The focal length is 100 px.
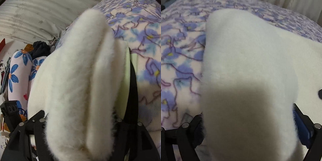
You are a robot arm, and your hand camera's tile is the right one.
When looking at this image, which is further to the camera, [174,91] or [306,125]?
[174,91]

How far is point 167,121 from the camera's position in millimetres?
112

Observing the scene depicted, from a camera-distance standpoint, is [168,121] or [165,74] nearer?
[168,121]

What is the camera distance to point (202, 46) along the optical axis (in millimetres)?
199

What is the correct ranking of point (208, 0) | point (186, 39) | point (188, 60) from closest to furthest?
1. point (188, 60)
2. point (186, 39)
3. point (208, 0)

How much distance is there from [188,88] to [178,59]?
0.233 feet

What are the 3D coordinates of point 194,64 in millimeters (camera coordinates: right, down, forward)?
(-88, -29, 174)

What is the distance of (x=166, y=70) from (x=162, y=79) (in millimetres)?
19

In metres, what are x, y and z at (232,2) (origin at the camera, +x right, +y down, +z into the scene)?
(-0.055, -0.401, 0.411)

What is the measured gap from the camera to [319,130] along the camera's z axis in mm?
57

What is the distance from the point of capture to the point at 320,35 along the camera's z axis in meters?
0.515

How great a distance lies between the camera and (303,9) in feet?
2.410

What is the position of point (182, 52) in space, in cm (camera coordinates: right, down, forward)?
(-12.4, -5.6, 18.0)

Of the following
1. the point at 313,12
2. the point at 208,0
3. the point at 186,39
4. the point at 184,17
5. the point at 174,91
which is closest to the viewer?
the point at 174,91

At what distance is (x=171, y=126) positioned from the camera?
0.361ft

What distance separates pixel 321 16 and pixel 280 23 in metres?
0.985

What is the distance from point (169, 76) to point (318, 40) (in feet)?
2.141

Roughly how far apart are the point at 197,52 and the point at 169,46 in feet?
0.248

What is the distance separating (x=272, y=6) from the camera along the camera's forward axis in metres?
0.577

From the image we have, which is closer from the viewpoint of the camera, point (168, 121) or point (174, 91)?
point (168, 121)

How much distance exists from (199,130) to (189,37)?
20.9 cm

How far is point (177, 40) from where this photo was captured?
0.191m

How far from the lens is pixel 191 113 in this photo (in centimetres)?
13.1
